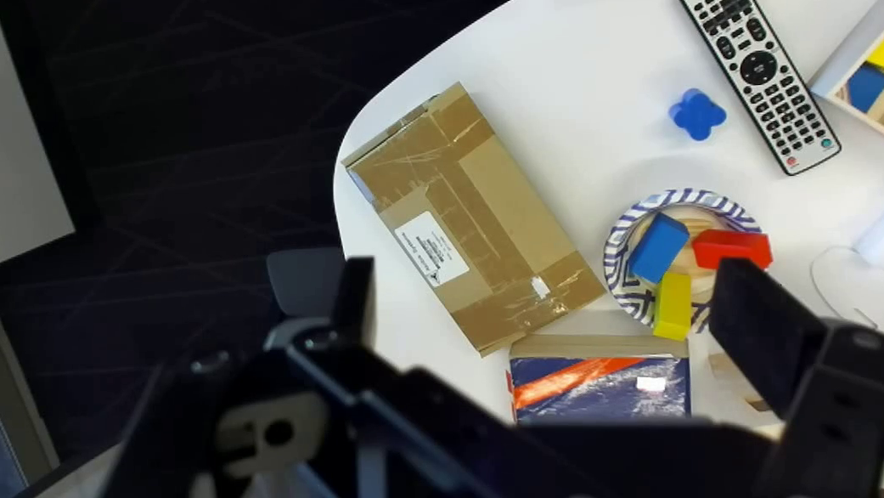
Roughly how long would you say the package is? 0.26 m
